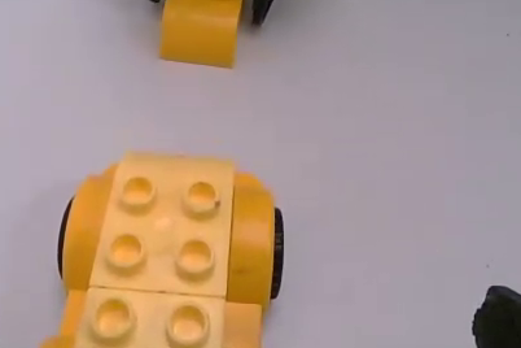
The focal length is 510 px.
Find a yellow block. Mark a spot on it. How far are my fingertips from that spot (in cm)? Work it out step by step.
Where the fingertips would meet: pixel (230, 316), depth ≈ 9.5 cm
Yellow block: pixel (204, 4), depth ≈ 20.9 cm
Ahead = object depth − fingertip depth = 20.9 − 9.5 = 11.4 cm
Right of the fingertips ≈ -1.0 cm
Down from the fingertips ≈ -8.7 cm
Straight-line distance = √(ahead² + right² + down²) = √(11.4² + (-1.0)² + (-8.7)²) = 14.4 cm
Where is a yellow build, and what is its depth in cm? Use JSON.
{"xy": [171, 240], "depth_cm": 12.3}
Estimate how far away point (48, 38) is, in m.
0.223
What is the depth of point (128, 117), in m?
0.197
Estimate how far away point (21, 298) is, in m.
0.151
